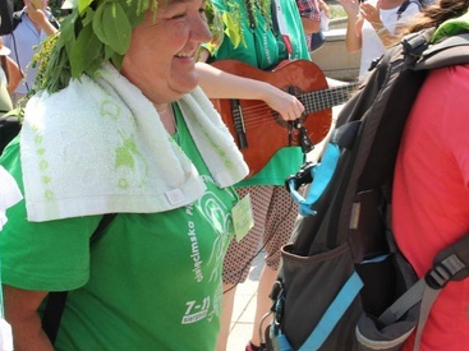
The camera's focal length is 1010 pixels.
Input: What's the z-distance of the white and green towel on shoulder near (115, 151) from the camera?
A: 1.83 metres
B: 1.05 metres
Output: A
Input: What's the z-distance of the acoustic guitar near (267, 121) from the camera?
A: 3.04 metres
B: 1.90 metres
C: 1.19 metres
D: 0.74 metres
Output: A
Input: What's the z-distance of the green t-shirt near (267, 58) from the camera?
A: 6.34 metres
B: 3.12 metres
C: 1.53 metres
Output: B
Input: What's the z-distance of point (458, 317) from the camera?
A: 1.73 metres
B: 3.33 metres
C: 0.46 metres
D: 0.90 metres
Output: A
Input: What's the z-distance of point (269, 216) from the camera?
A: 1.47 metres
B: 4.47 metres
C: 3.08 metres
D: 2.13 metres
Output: C
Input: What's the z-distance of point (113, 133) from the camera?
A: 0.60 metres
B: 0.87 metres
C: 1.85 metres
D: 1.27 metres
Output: C
